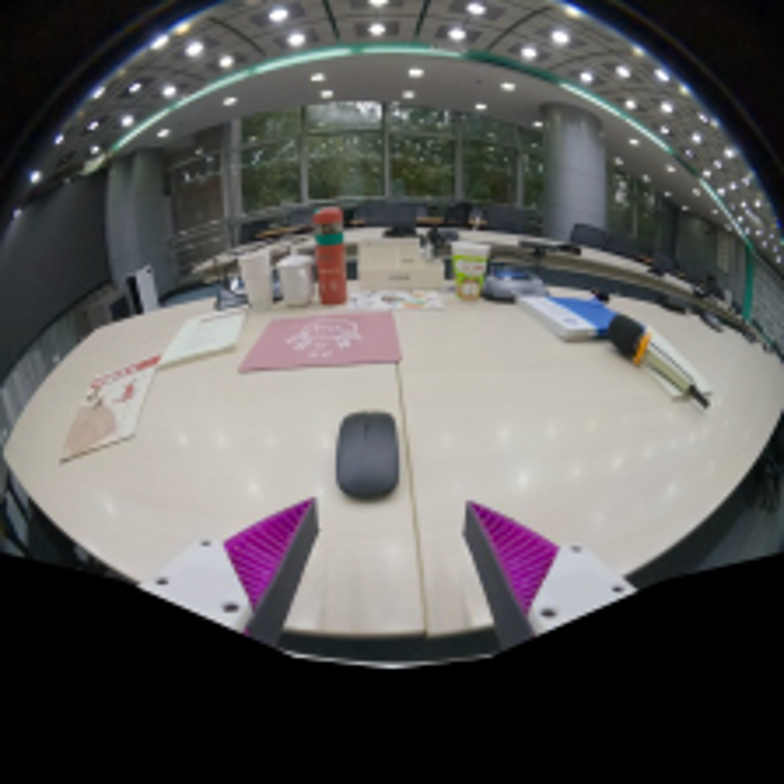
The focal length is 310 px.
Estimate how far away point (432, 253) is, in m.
0.755
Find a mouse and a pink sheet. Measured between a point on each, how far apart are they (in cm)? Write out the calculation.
Mouse: at (369, 456), depth ≈ 26.8 cm
Pink sheet: at (362, 337), depth ≈ 52.4 cm
Difference in the image plane ≈ 15.4 cm
Depth difference = 52.4 − 26.8 = 25.6 cm
Total distance = √(difference in the image plane² + depth difference²) = √(15.4² + 25.6²) = 29.9 cm
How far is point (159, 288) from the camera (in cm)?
380.3
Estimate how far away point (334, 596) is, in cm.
18.1
